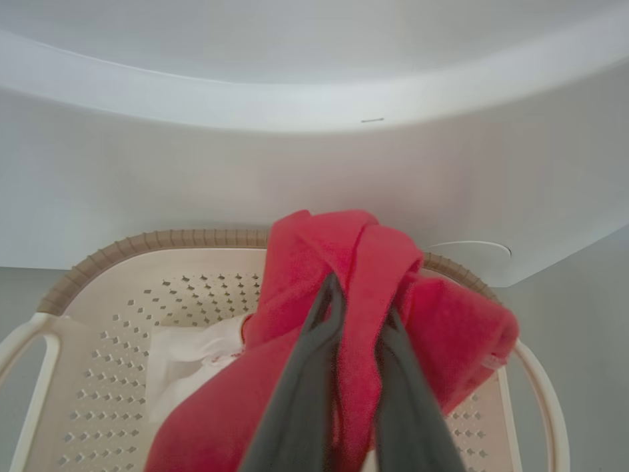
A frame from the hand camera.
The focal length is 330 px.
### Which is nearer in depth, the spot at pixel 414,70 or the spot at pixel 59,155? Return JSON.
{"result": "spot at pixel 414,70"}

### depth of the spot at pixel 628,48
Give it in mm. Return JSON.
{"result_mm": 114}

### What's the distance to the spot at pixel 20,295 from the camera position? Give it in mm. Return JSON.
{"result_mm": 365}

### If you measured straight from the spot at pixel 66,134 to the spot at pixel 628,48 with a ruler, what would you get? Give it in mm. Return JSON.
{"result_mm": 268}

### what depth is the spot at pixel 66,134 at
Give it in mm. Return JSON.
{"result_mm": 179}

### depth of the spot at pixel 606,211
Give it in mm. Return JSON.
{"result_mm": 208}

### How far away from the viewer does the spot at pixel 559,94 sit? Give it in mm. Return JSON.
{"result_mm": 135}

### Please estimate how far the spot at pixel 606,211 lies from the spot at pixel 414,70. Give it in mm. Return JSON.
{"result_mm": 187}

